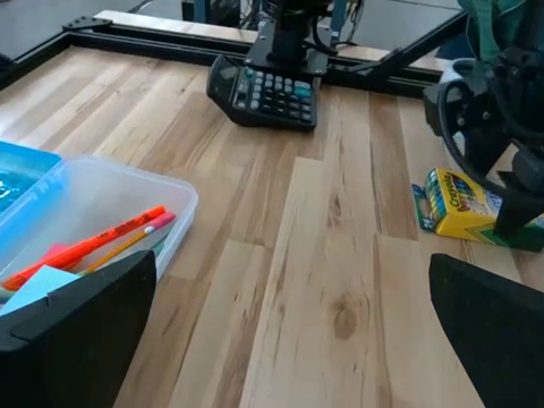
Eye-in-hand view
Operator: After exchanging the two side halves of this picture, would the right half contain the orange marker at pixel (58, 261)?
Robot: Yes.
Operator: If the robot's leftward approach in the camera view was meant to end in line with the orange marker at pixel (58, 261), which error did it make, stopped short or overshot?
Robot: Stopped short.
